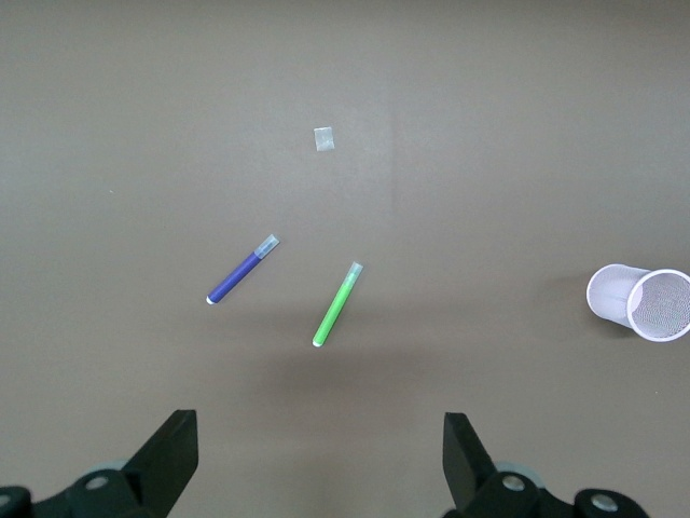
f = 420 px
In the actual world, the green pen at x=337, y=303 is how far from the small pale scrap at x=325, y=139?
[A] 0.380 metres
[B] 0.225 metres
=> B
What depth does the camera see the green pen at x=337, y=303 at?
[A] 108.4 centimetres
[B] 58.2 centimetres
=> B
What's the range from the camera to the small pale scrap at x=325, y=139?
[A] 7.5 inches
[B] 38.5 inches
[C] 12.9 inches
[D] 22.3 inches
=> D
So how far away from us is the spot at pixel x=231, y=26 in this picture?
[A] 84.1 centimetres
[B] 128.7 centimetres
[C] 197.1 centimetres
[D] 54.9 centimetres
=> D
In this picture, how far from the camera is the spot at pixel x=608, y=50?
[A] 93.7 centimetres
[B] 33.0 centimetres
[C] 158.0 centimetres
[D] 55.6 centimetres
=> D
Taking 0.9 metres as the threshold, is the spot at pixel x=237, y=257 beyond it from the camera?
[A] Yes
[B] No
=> B
